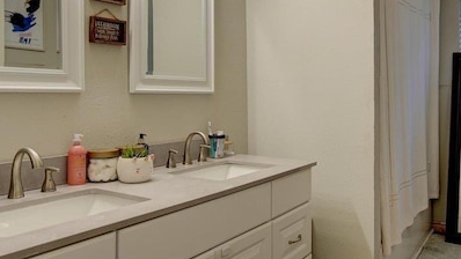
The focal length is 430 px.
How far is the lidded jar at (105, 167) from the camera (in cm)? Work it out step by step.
Edge pixels: (103, 149), (103, 182)
Real size ≈ 12.9 cm
Size in the image = 182 - 149 = 33 px
Depth = focal length × real size / size in the image = 430 × 12.9 / 33 = 168.1 cm
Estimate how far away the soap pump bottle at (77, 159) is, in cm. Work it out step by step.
Edge pixels: (76, 133), (76, 185)
Real size ≈ 19.7 cm
Size in the image = 185 - 133 = 52 px
Depth = focal length × real size / size in the image = 430 × 19.7 / 52 = 162.9 cm
